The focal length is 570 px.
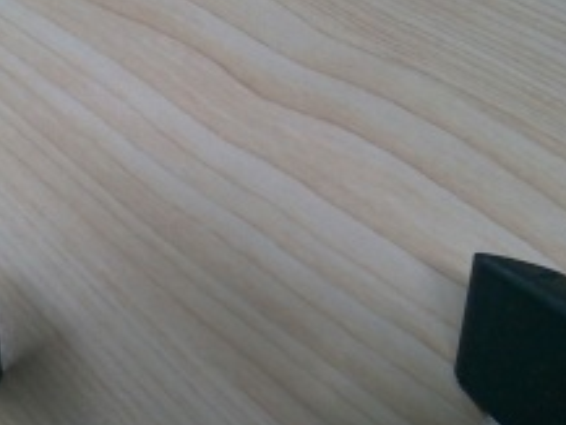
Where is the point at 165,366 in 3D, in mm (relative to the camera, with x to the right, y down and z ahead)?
(-24, 32, 114)

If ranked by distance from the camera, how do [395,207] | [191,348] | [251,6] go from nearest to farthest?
[191,348] → [395,207] → [251,6]

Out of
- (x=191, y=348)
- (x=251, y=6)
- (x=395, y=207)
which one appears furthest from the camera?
(x=251, y=6)

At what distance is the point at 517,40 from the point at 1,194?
155 mm

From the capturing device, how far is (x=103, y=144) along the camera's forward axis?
0.14 m

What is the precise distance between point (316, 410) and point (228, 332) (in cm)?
2.4

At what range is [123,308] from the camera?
11.8 centimetres

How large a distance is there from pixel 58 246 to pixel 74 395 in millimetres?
35

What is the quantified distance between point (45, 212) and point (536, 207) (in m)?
0.12

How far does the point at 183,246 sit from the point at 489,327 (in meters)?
0.07

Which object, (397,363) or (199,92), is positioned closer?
(397,363)

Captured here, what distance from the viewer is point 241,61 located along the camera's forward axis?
16.5 cm

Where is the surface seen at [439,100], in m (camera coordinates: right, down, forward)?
(0.042, -0.030, 0.168)

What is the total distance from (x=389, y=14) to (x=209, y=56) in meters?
0.06

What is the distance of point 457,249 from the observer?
0.14 m

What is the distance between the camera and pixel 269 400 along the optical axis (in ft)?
0.38

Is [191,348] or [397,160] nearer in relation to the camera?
[191,348]

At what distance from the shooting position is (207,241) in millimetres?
131

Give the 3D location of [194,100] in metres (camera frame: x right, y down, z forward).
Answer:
(-0.024, -0.030, 0.154)

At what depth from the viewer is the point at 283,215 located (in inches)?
5.46

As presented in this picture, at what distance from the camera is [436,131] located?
162mm

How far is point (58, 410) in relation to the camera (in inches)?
4.11

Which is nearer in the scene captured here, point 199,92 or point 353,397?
point 353,397
